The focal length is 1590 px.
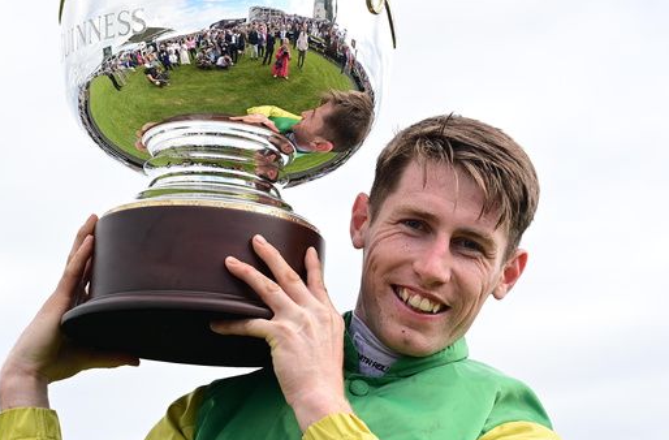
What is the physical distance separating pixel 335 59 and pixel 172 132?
408mm

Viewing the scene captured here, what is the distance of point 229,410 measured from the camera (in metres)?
3.53

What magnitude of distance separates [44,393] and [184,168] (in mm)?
593

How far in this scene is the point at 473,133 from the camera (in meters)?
3.41

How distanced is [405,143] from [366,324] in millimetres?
403

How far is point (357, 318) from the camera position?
3.50 meters

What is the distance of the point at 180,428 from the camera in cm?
362

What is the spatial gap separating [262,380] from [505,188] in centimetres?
69

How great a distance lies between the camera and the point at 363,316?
3.47 m

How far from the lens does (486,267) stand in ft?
11.0

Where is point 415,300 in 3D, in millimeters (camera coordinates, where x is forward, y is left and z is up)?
(3322, -170, -168)

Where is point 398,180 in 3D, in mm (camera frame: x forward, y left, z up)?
(3408, -138, 85)

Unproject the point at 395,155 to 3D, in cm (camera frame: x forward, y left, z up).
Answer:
(347, -13, 14)

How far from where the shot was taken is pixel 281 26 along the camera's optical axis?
3422mm

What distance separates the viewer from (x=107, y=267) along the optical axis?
335cm

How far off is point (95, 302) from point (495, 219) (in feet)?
2.79

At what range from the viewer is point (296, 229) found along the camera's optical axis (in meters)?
3.37

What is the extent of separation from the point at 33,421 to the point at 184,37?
905 millimetres
